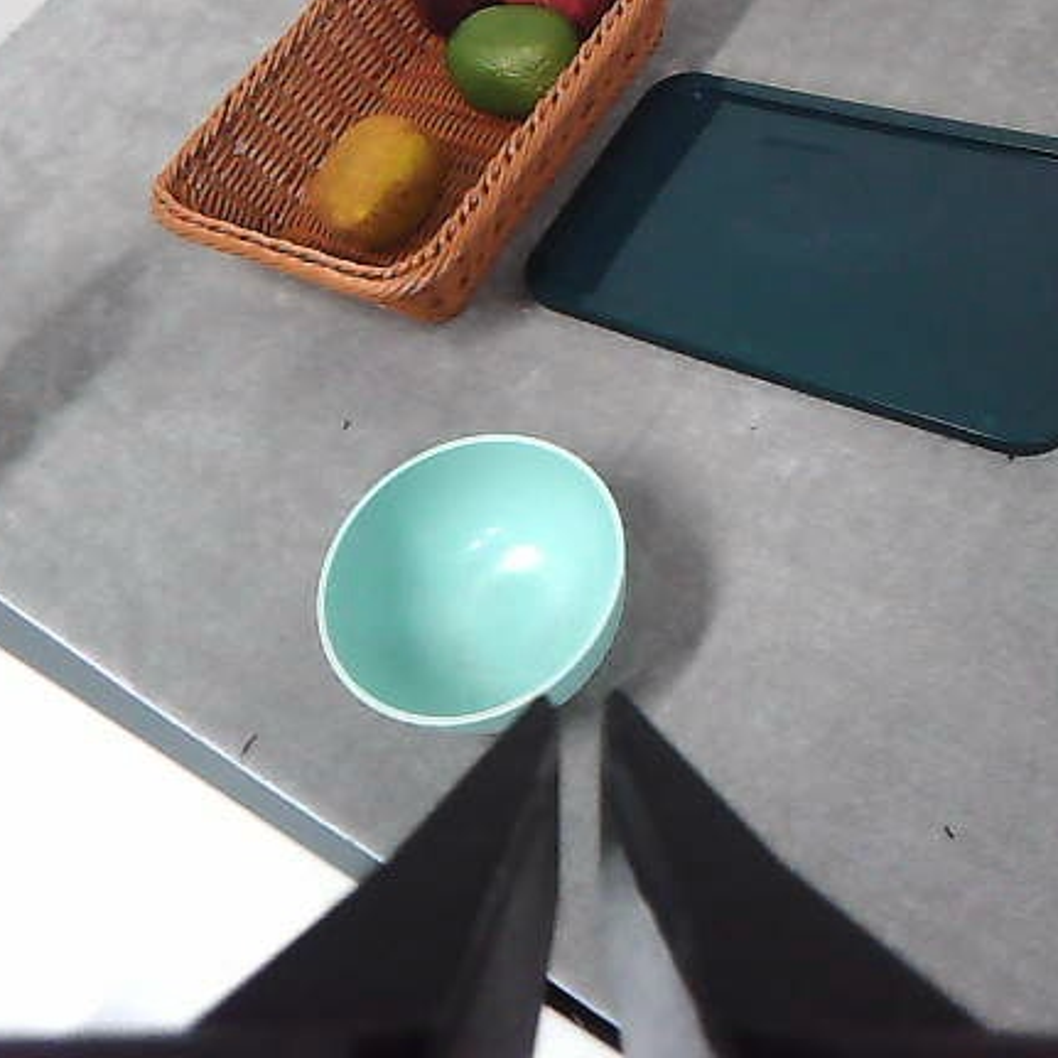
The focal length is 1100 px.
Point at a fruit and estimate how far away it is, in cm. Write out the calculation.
Pixel: (509, 52)
Opposite edges: (469, 99), (544, 8)
Size in pixels = sqrt((544 - 469)**2 + (99 - 8)**2) = 118 px
True size ~ 5.9 cm
Depth = focal length * true size / size in pixels = 1100 * 5.9 / 118 = 55.0 cm
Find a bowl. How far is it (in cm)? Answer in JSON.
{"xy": [470, 602], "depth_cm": 45.7}
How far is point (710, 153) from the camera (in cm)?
56.2
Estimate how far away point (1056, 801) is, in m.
0.368
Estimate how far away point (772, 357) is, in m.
0.486
